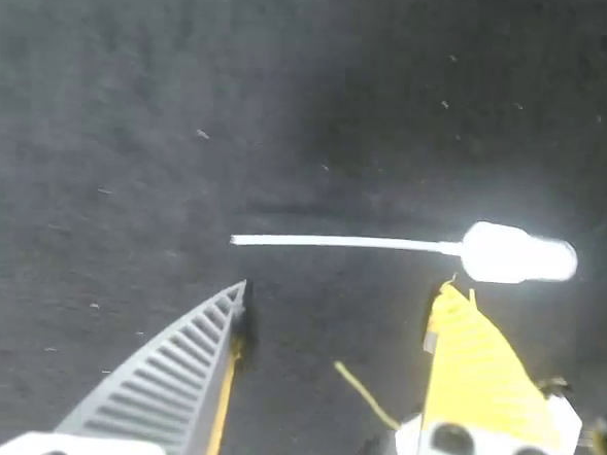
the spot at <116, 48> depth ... 0.142 m
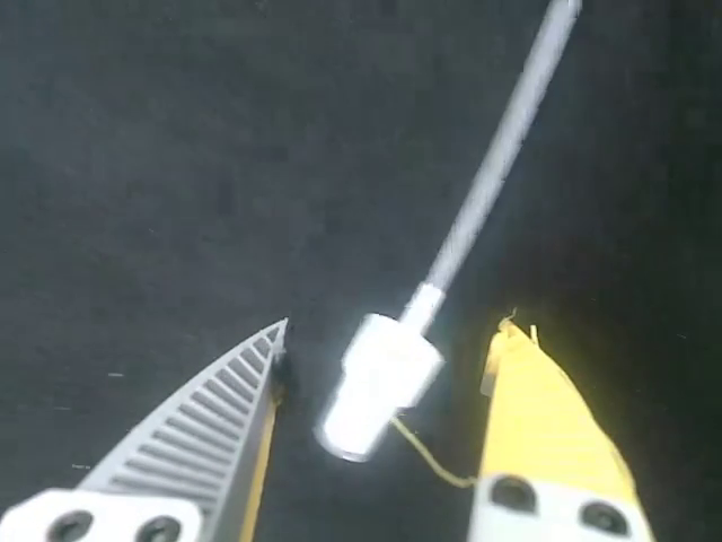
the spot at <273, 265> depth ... 0.161 m
